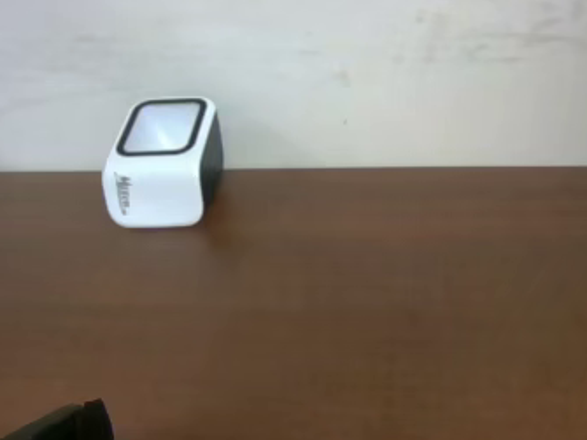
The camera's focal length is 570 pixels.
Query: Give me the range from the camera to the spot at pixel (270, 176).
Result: 63.4 cm.
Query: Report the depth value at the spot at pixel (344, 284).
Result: 43.3 cm.
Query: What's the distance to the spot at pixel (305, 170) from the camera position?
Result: 64.0 cm.
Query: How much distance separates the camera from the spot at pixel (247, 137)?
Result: 64.5 cm.
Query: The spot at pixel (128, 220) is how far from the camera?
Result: 54.8 cm.
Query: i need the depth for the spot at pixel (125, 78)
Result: 64.1 cm.
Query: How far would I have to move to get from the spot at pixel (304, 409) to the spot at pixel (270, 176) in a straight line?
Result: 34.6 cm.
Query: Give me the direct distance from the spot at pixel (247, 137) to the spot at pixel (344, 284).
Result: 26.9 cm.
